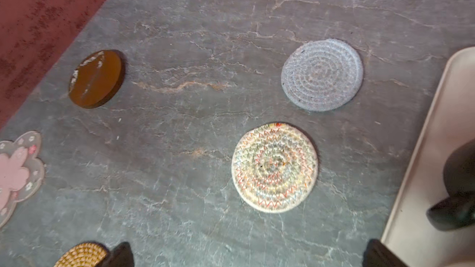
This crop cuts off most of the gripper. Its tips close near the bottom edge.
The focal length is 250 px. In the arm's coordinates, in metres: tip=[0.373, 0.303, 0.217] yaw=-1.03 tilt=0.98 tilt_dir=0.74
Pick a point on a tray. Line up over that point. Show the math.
Tray: pixel (440, 139)
Where the gripper would land: (293, 255)
Offset right in the picture ≈ 0.169 m
Offset up in the picture ≈ 0.104 m
Picture right, in the arm's axes = (cos(yaw), sin(yaw)) = (cos(-1.03), sin(-1.03)) = (0.515, -0.857)
Picture up, in the arm's axes = (-sin(yaw), cos(yaw)) = (0.857, 0.515)
Move = offset right * picture right + offset up * picture up = 0.169 * (0.515, -0.857) + 0.104 * (0.857, 0.515) = (0.176, -0.091) m
Target = tip + move = (0.373, 0.303) + (0.176, -0.091) = (0.549, 0.212) m
Distance to move = sqrt(0.176^2 + (-0.091)^2) = 0.198 m
Lined up to begin with (within 0.02 m)? 0.198 >= 0.02, so no
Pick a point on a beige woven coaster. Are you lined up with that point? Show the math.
Beige woven coaster: pixel (275, 166)
Where the gripper would land: (293, 255)
Offset right in the picture ≈ -0.013 m
Offset up in the picture ≈ 0.091 m
Picture right, in the arm's axes = (cos(yaw), sin(yaw)) = (cos(-1.03), sin(-1.03)) = (0.515, -0.857)
Picture up, in the arm's axes = (-sin(yaw), cos(yaw)) = (0.857, 0.515)
Move = offset right * picture right + offset up * picture up = -0.013 * (0.515, -0.857) + 0.091 * (0.857, 0.515) = (0.071, 0.058) m
Target = tip + move = (0.373, 0.303) + (0.071, 0.058) = (0.444, 0.361) m
Distance to move = sqrt(0.071^2 + 0.058^2) = 0.092 m
Lined up (within 0.02 m)? 0.092 >= 0.02, so no
